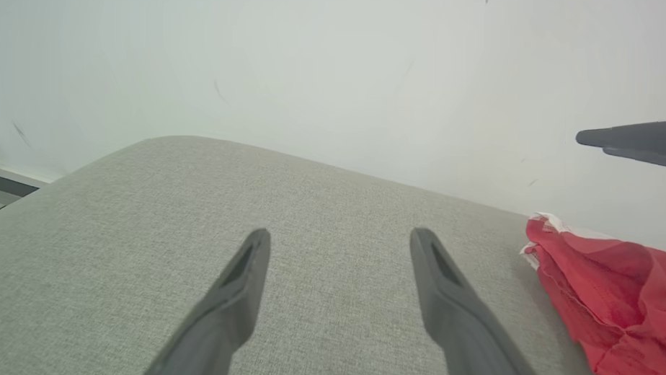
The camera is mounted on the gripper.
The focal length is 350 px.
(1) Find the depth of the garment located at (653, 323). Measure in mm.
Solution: 200mm
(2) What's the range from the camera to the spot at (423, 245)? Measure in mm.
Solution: 95mm
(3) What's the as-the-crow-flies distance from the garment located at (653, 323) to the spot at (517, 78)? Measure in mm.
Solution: 448mm
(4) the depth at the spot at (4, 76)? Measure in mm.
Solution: 717mm
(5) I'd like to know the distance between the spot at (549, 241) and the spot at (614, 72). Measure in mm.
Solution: 408mm
